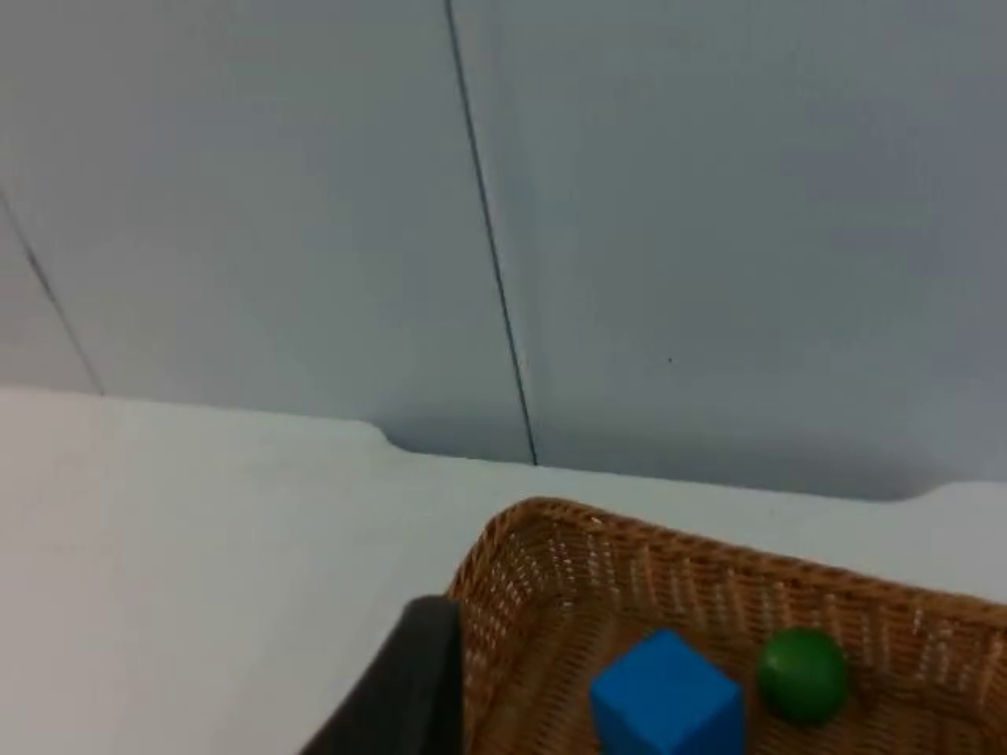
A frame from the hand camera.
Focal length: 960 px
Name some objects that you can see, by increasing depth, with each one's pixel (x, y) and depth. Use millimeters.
blue cube: [661, 697], 438 mm
green ball: [803, 673], 458 mm
brown wicker basket: [551, 590], 566 mm

